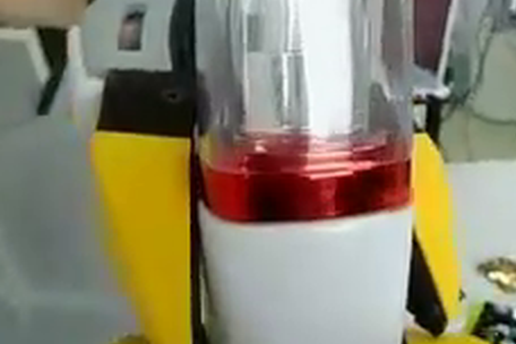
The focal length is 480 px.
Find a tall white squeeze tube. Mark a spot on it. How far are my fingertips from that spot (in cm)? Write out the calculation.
Where the fingertips would meet: at (348, 313), depth: about 12.8 cm
Tall white squeeze tube: at (304, 12), depth: about 6.9 cm
Ahead = object depth - fingertip depth = 6.9 - 12.8 = -5.9 cm
Right of the fingertips: about -1.2 cm
Down from the fingertips: about -7.1 cm
Distance = sqrt(ahead^2 + right^2 + down^2) = sqrt((-5.9)^2 + (-1.2)^2 + (-7.1)^2) = 9.3 cm
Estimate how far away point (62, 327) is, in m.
0.340
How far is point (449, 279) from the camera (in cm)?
10.2
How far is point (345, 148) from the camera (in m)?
0.074
